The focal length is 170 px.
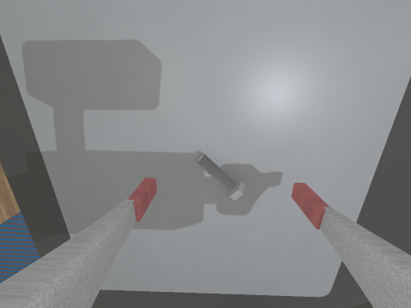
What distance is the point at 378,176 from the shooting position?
0.477 ft

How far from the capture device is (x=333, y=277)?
187mm

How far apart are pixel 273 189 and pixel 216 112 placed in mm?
84

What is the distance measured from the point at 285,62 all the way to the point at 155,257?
0.22 m

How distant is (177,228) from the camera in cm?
17.0

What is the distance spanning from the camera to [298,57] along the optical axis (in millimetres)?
117

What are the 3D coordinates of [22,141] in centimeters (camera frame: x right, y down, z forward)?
(-15.3, -1.0, 14.4)

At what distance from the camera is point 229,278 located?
0.19 metres

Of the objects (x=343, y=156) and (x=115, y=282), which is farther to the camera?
(x=115, y=282)

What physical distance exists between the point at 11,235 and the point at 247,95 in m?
1.68

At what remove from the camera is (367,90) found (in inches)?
4.83

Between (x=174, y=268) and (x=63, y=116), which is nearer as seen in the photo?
(x=63, y=116)

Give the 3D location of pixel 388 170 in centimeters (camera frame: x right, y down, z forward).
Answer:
(15.1, 1.4, 14.3)

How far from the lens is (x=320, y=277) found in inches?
7.40

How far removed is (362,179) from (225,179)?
118 millimetres

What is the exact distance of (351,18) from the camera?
0.11 m

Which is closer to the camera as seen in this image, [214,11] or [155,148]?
[214,11]
